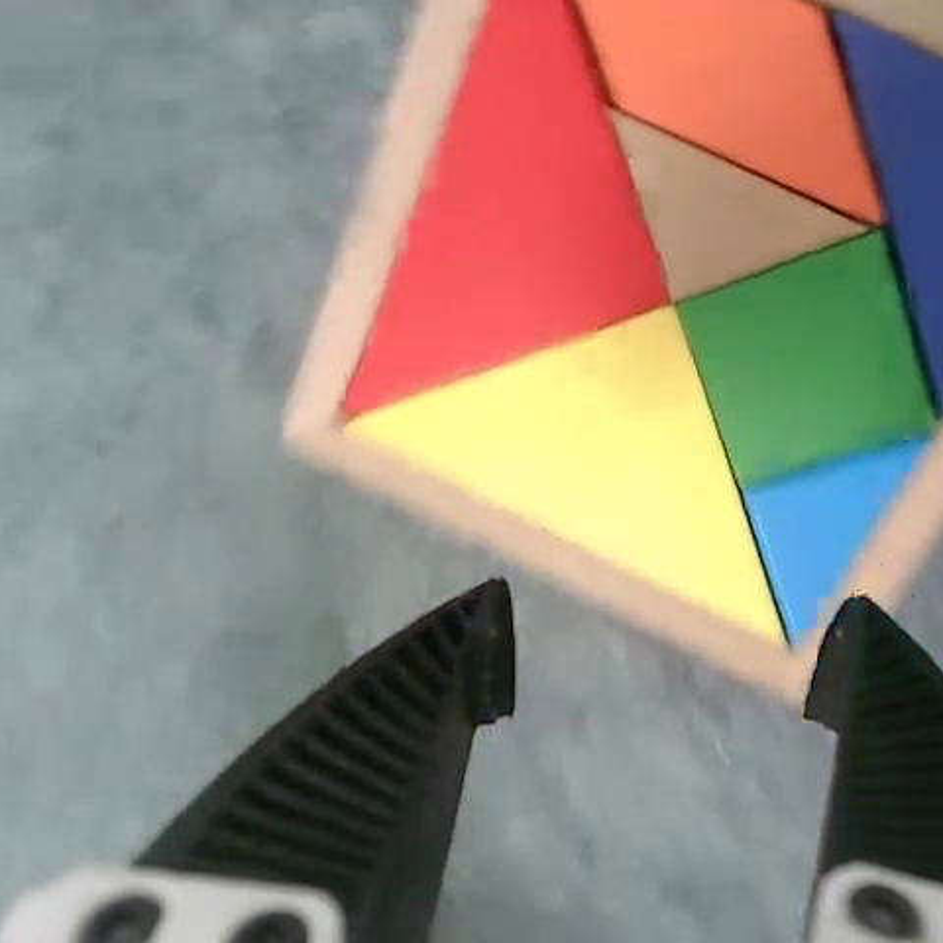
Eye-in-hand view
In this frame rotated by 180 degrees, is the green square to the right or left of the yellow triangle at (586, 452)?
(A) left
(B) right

A

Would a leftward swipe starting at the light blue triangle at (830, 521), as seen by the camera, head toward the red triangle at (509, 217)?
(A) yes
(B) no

A

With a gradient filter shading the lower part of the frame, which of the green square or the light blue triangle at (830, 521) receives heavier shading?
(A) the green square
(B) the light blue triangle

B

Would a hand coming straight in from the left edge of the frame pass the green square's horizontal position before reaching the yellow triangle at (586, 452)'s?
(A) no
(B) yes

A

